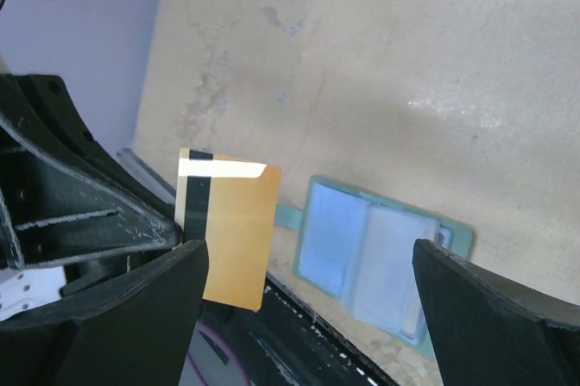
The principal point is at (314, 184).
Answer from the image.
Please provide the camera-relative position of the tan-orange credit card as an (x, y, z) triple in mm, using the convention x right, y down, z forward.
(-44, 5, 190)
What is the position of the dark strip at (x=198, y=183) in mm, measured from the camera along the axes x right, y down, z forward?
(-59, 0, 191)
